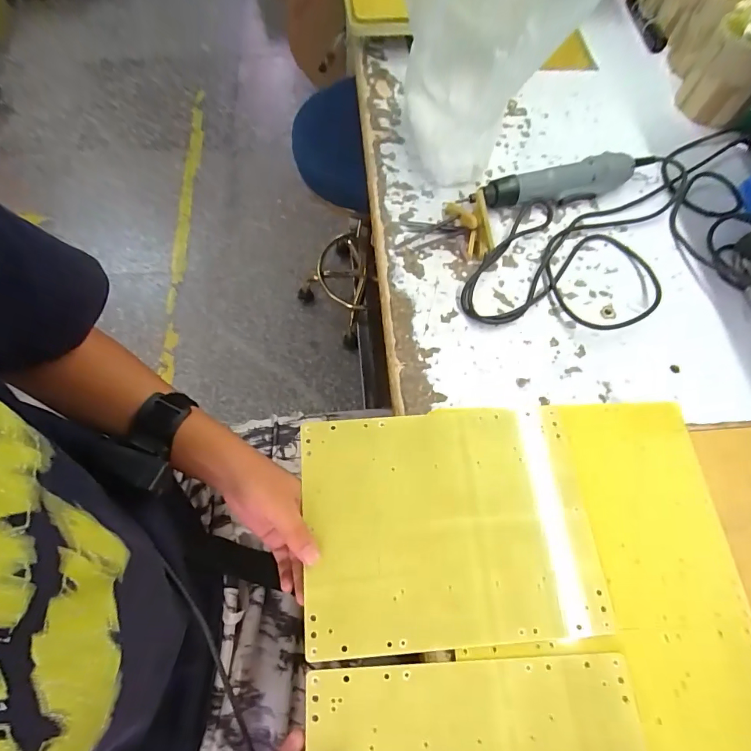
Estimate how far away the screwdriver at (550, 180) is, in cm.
50.4
